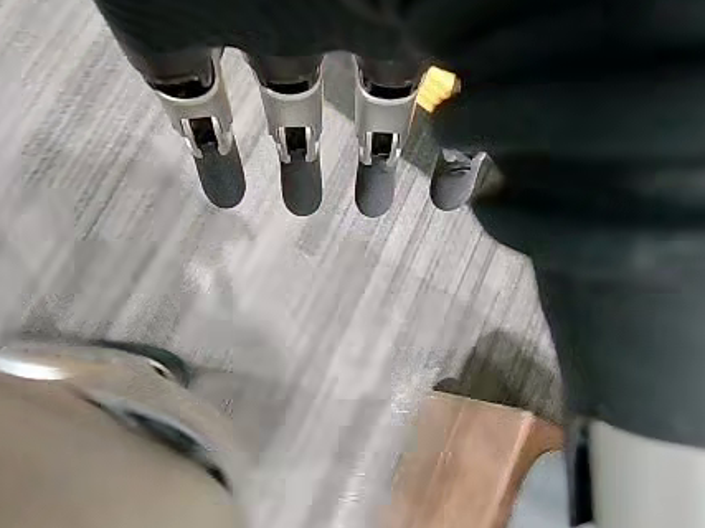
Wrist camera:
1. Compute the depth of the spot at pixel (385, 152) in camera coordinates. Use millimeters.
169mm
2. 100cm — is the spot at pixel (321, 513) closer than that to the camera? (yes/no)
Yes
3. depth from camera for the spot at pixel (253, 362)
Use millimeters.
563mm
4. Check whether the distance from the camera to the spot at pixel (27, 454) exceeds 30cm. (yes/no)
No
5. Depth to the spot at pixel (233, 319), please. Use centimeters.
55.8cm
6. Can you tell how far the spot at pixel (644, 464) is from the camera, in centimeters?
5.5cm
